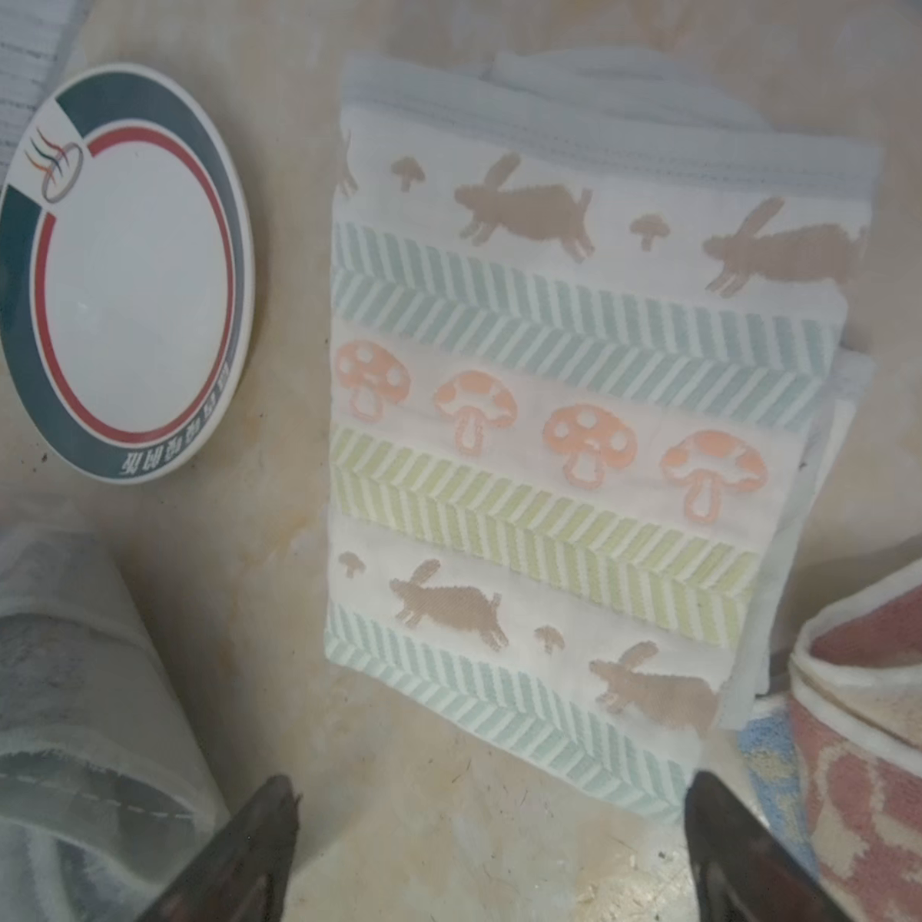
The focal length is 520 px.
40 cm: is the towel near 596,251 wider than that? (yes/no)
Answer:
No.
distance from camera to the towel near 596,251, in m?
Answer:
0.154 m.
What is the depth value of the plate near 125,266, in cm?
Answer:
25.4 cm.
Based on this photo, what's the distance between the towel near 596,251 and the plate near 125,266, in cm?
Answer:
23.7 cm.
